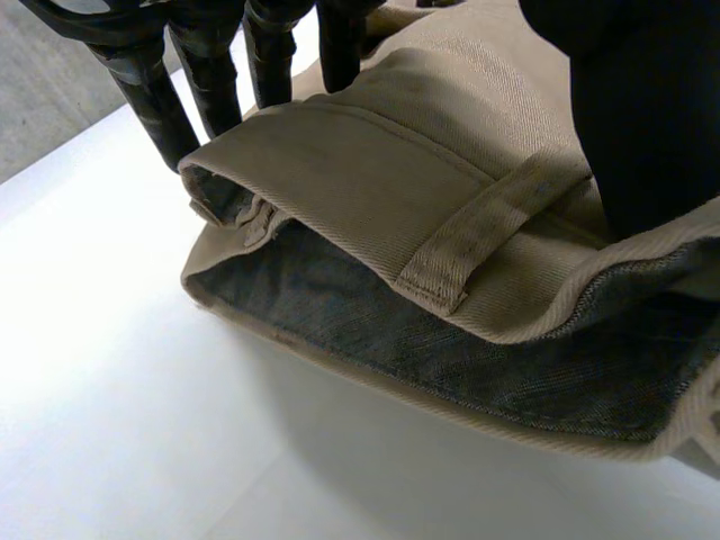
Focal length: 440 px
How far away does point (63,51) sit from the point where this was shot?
Close to 48.4cm.
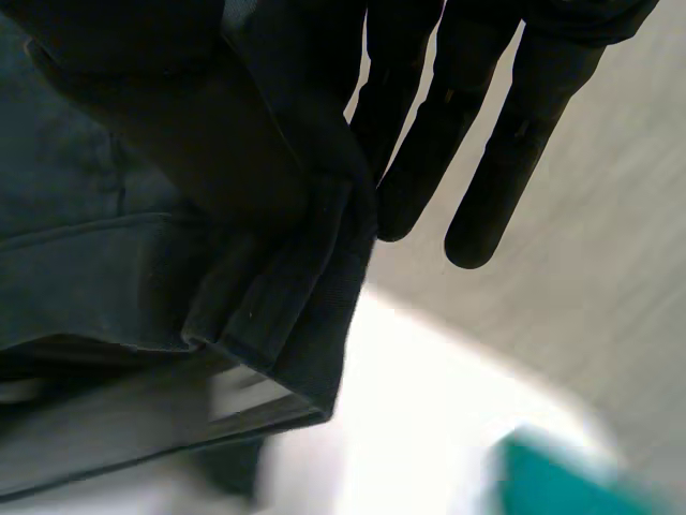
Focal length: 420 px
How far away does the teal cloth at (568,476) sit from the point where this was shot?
Close to 34.4cm.
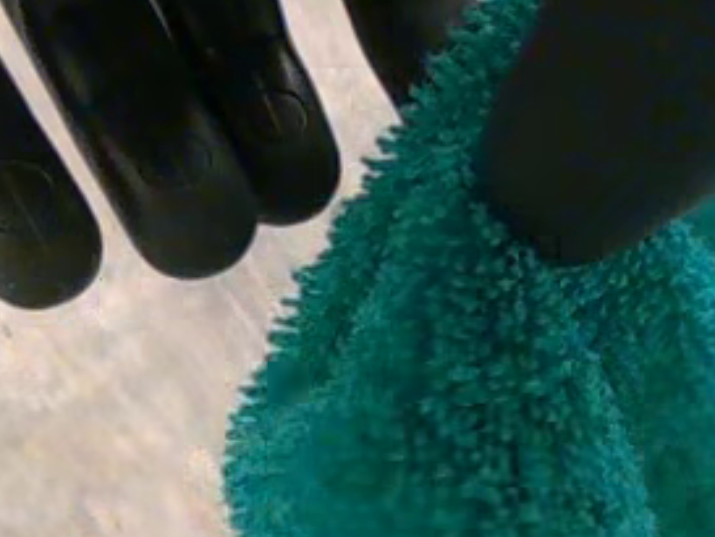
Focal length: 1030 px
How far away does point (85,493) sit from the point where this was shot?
Close to 61.7cm.
